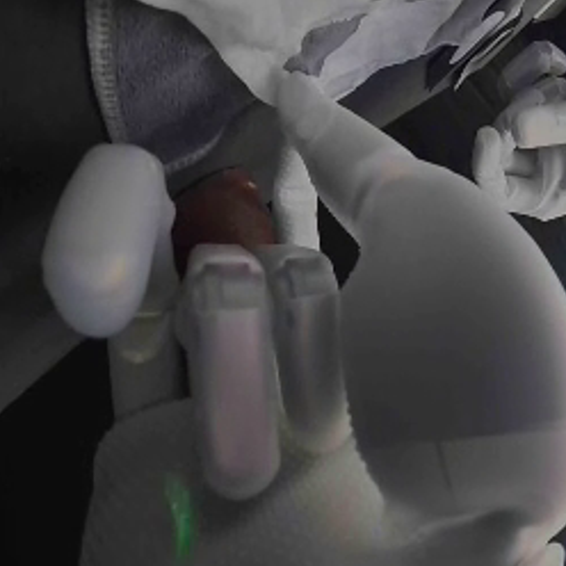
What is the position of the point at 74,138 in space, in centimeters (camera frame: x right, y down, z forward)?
(-6.6, -3.2, 8.0)

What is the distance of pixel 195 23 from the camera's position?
6.4 cm

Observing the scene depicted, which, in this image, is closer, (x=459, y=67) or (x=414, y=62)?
(x=414, y=62)

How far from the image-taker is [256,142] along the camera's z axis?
18.0 centimetres

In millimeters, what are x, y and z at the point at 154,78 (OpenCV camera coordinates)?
(-40, -46, 79)

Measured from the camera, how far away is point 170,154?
114mm

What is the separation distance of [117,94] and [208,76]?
0.03 metres

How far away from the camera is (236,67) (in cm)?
9.1

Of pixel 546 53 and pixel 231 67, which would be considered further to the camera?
pixel 546 53

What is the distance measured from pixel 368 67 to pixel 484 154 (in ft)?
0.30

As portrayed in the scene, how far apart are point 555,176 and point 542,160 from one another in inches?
0.64

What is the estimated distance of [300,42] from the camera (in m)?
0.10

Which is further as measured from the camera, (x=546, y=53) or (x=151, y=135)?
(x=546, y=53)

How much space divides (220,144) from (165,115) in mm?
56

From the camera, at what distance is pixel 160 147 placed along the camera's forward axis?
0.11 meters

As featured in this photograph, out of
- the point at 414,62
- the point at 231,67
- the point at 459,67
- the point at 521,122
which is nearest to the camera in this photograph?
the point at 231,67

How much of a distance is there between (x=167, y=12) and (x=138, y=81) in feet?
0.07

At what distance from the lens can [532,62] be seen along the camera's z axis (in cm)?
15.9

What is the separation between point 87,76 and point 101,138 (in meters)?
0.03

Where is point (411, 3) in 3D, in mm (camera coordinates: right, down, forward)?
(67, -121, 126)

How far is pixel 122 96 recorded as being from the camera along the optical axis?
3.06 inches

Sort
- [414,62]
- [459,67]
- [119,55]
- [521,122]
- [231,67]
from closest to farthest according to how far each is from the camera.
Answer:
[119,55], [231,67], [521,122], [414,62], [459,67]

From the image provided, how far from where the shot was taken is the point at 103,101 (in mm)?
75
